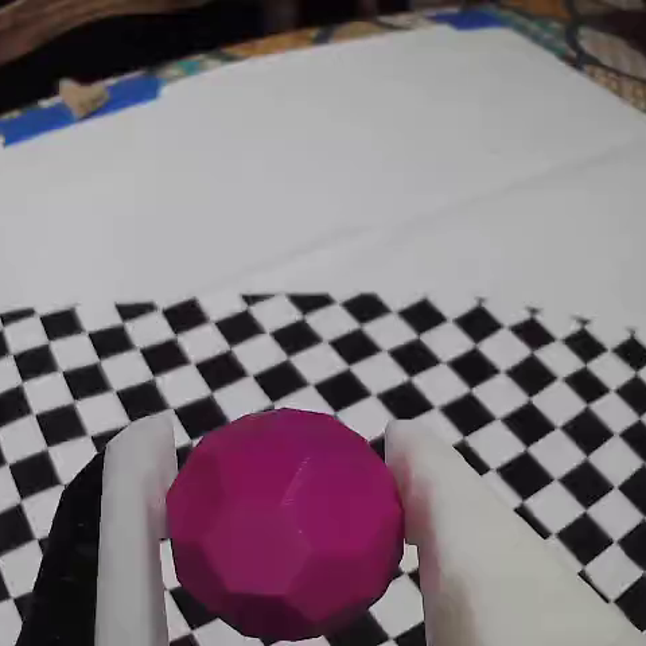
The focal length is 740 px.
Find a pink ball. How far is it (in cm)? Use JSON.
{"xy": [285, 517], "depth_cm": 9.0}
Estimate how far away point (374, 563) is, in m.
0.095
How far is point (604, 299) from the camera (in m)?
0.374
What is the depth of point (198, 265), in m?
0.389
